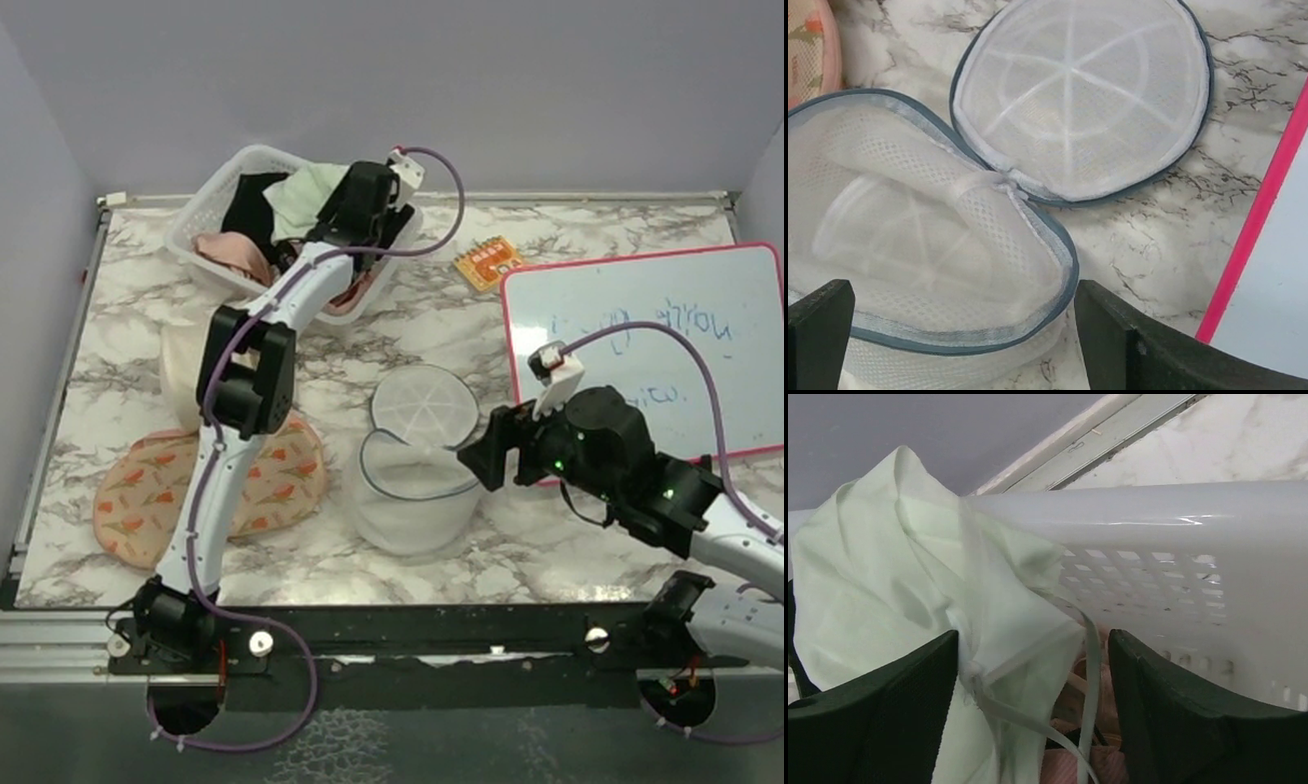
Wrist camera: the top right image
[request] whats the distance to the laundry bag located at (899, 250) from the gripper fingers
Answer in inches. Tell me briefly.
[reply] 5.1 inches away.
